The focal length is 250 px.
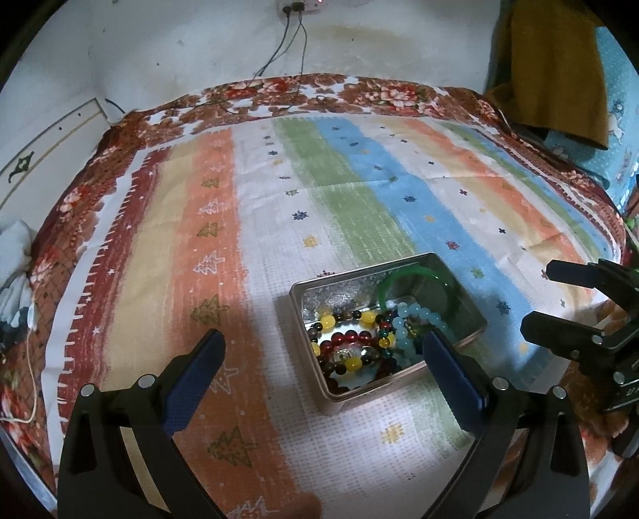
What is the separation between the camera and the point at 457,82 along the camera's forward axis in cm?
98.4

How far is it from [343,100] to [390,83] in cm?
28.5

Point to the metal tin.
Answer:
(340,393)

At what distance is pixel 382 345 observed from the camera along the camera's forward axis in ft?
0.71

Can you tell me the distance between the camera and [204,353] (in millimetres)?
85

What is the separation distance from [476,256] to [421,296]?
14.6 cm

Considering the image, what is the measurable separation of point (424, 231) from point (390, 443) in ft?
0.94

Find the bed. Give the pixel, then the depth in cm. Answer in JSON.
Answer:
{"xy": [359, 191], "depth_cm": 40.2}

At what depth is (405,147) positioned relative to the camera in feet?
1.79

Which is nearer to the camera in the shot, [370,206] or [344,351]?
[344,351]

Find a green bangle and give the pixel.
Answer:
(411, 275)

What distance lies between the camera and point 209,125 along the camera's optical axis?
0.63m

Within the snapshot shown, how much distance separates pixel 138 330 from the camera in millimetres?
211

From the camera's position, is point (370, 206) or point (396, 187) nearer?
point (370, 206)

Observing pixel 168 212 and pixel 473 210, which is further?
pixel 473 210

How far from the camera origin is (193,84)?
2.527ft

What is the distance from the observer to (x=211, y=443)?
0.15m

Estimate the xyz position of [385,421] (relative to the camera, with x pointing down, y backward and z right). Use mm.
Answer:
(138, -178, 54)

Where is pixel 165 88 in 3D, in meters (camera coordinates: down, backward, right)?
(-0.802, -0.724, -0.721)

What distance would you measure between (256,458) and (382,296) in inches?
7.55
